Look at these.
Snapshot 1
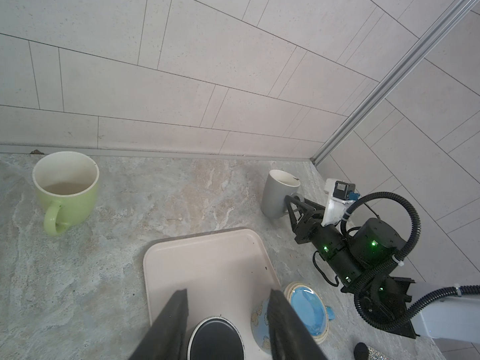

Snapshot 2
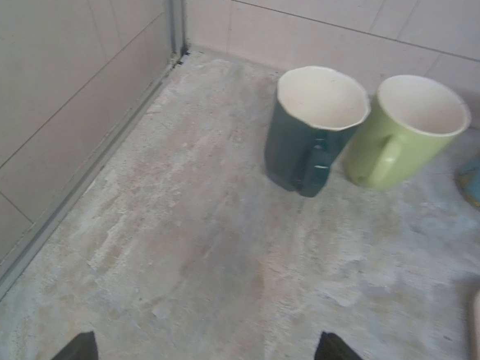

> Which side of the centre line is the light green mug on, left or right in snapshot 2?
right
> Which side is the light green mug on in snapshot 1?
left
